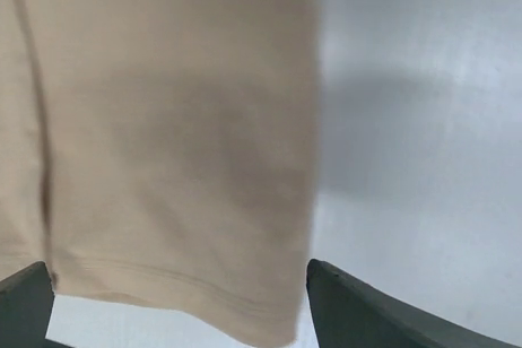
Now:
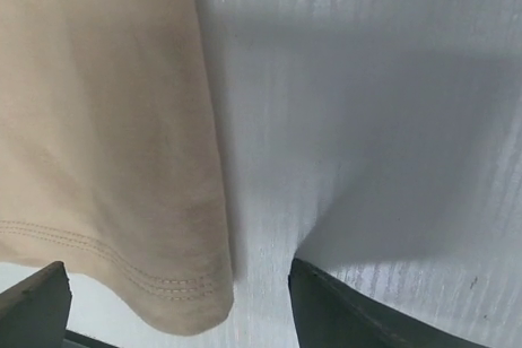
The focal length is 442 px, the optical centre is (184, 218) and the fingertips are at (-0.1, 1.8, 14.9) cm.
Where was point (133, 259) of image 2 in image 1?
[232, 291]
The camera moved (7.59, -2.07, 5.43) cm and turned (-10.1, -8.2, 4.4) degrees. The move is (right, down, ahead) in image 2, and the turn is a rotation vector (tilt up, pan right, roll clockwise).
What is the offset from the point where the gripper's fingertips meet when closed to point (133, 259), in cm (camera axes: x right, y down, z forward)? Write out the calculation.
In image 1: (232, 291)
Lens distortion: small
With the camera's turn undone = (232, 291) rotated by (10.1, 8.2, -4.4) degrees = (299, 207)
Disparity in x = 299 − 133 = 166 px
Pixels from centre = 299 − 184 = 115 px
Depth = (focal length × move right − pixels from centre × move ahead) ÷ disparity = (442 × 7.59 − 115 × 5.43) ÷ 166 = (3354.78 − 624.45) ÷ 166 = 2730.33 ÷ 166 = 16.4 cm
Right of the camera = (x − centre x) × depth ÷ focal length = (133 − 184) × 16.4 ÷ 442 = -1.9 cm
Down from the camera = (y − centre y) × depth ÷ focal length = (259 − 218) × 16.4 ÷ 442 = 1.5 cm
Offset = (right, down, depth) − fingertips = (-1.9, 1.5, 16.4) − (-0.1, 1.8, 14.9) = (-1.8, -0.3, 1.5) cm
Is that point where the fingertips would close? maybe
